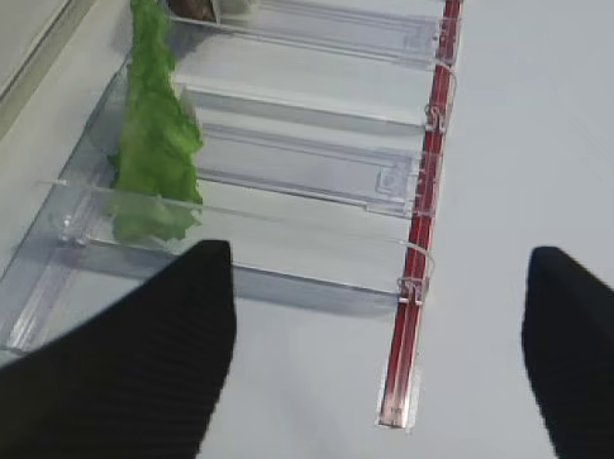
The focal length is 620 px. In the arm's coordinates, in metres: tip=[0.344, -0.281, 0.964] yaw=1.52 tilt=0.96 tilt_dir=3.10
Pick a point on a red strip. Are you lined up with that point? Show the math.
Red strip: at (394, 410)
Where the gripper would land if it went straight down: (385, 426)
Offset right in the picture ≈ 0.004 m
Offset up in the picture ≈ 0.006 m
Picture right, in the arm's axes = (cos(yaw), sin(yaw)) = (cos(1.52), sin(1.52)) = (0.051, 0.999)
Picture up, in the arm's axes = (-sin(yaw), cos(yaw)) = (-0.999, 0.051)
Move = offset right × picture right + offset up × picture up = 0.004 × (0.051, 0.999) + 0.006 × (-0.999, 0.051) = (-0.006, 0.004) m
New position = tip + move = (0.344, -0.281) + (-0.006, 0.004) = (0.338, -0.277) m
Length of the move = √((-0.006)² + 0.004²) = 0.007 m
Lined up (within 0.02 m)? 0.007 < 0.02, so yes
